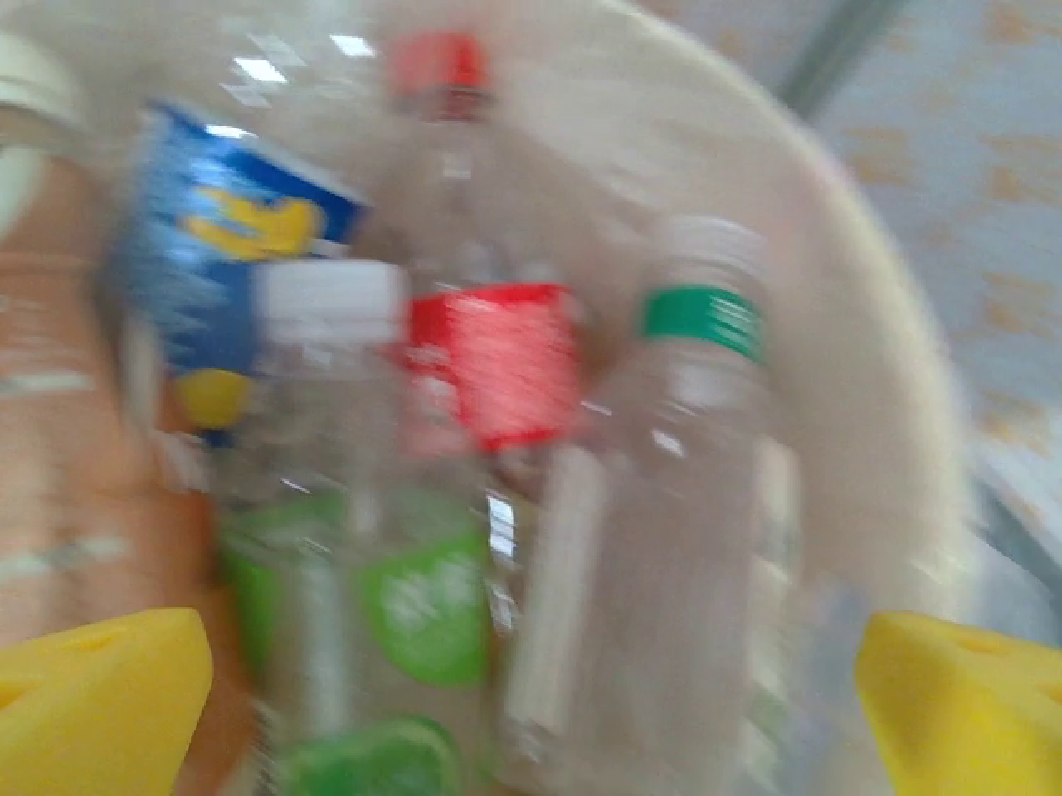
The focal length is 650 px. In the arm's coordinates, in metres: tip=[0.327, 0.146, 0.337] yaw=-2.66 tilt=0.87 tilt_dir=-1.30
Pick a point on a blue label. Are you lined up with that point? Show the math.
Blue label: at (219, 208)
Where the gripper would land if lowered straight down: (468, 653)
Offset right in the image ≈ -0.065 m
Offset up in the image ≈ 0.097 m
Image right, in the arm's axes = (cos(yaw), sin(yaw)) = (cos(-2.66), sin(-2.66)) = (-0.886, -0.463)
Image up, in the arm's axes = (-sin(yaw), cos(yaw)) = (0.463, -0.886)
Move = offset right · image right + offset up · image up = -0.065 · (-0.886, -0.463) + 0.097 · (0.463, -0.886) = (0.103, -0.056) m
Target = tip + move = (0.327, 0.146) + (0.103, -0.056) = (0.430, 0.090) m
Distance to move = √(0.103² + (-0.056)²) = 0.117 m
Lined up (within 0.02 m)? 0.117 ≥ 0.02, so no
